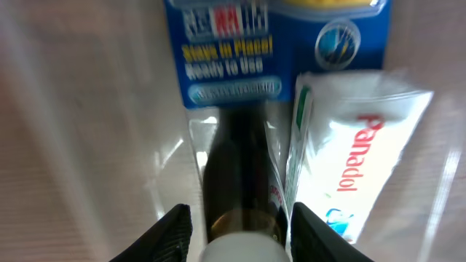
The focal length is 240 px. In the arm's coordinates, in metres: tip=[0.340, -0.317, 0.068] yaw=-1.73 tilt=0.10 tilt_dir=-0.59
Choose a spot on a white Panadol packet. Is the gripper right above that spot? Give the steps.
White Panadol packet: at (360, 108)
Going straight down, the gripper lands at: (229, 143)
Gap right in the image ≈ 0.051 m
Gap up in the image ≈ 0.041 m
Image right, in the arm's axes = (cos(yaw), sin(yaw)) = (cos(-1.73), sin(-1.73)) = (-0.159, -0.987)
Image up, in the arm's axes = (-sin(yaw), cos(yaw)) = (0.987, -0.159)
Move = gap right × image right + gap up × image up = 0.051 × (-0.159, -0.987) + 0.041 × (0.987, -0.159) = (0.032, -0.057) m
Goal = tip + move = (0.340, -0.317) + (0.032, -0.057) = (0.372, -0.374) m
Length of the move = √(0.032² + (-0.057)²) = 0.065 m
Lined up (within 0.02 m)? 0.065 ≥ 0.02, so no
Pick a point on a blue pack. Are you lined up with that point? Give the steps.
Blue pack: at (248, 43)
Going straight down, the gripper lands at: (229, 143)
Gap right in the image ≈ 0.009 m
Gap up in the image ≈ 0.064 m
Image right, in the arm's axes = (cos(yaw), sin(yaw)) = (cos(-1.73), sin(-1.73)) = (-0.159, -0.987)
Image up, in the arm's axes = (-sin(yaw), cos(yaw)) = (0.987, -0.159)
Move = gap right × image right + gap up × image up = 0.009 × (-0.159, -0.987) + 0.064 × (0.987, -0.159) = (0.062, -0.019) m
Goal = tip + move = (0.340, -0.317) + (0.062, -0.019) = (0.402, -0.336) m
Length of the move = √(0.062² + (-0.019)²) = 0.065 m
Lined up (within 0.02 m)? 0.065 ≥ 0.02, so no
